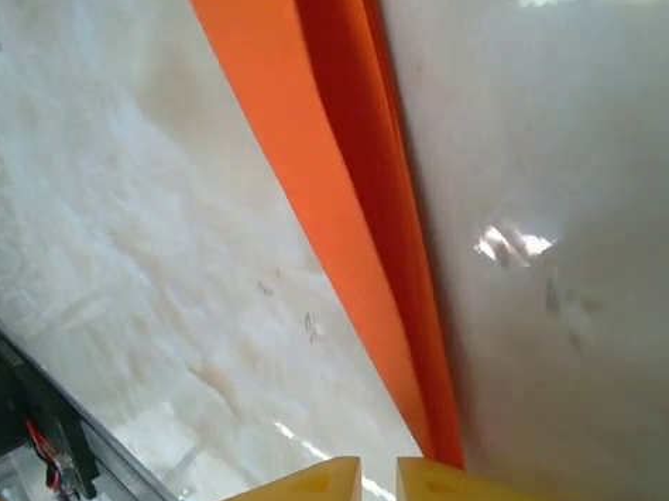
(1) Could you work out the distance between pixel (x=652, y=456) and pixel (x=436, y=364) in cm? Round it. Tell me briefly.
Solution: 3 centimeters or so.
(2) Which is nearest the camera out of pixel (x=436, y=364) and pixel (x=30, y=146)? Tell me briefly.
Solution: Should be pixel (x=436, y=364).
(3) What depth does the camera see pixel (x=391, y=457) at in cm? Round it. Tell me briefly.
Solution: It's roughly 11 centimeters from the lens.
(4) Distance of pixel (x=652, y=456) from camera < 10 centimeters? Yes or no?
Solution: yes
